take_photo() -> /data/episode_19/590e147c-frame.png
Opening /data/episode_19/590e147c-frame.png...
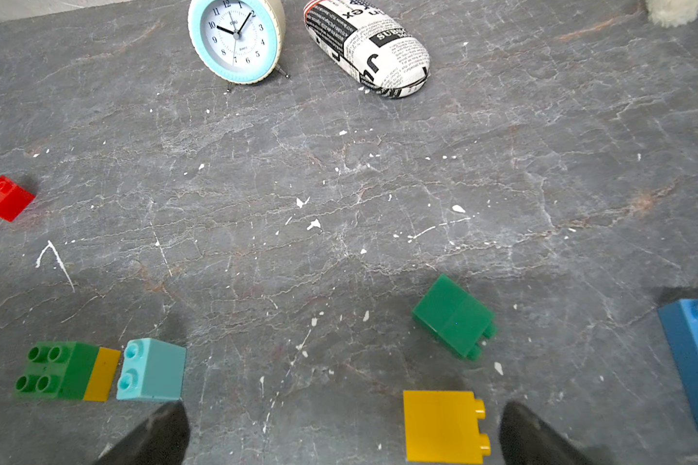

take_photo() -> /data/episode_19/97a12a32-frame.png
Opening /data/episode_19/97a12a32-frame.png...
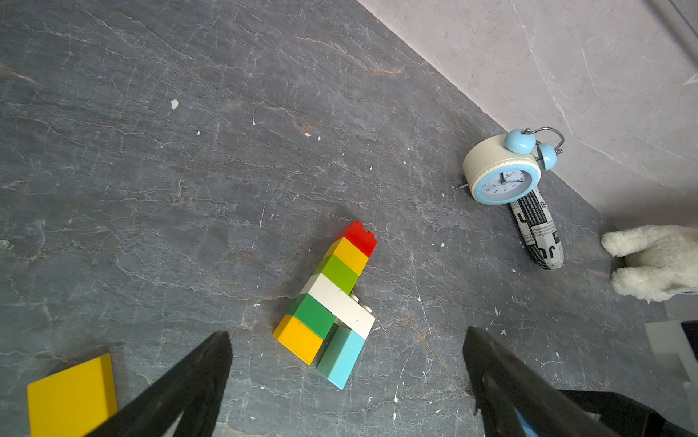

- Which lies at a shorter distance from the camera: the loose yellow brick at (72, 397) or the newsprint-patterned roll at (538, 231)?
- the loose yellow brick
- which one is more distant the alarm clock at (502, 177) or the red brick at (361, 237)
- the alarm clock
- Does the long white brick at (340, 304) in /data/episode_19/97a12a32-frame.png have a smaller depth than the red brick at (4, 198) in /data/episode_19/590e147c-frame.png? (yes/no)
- yes
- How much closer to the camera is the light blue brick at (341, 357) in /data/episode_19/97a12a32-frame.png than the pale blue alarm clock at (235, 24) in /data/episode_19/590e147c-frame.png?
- 10.0cm
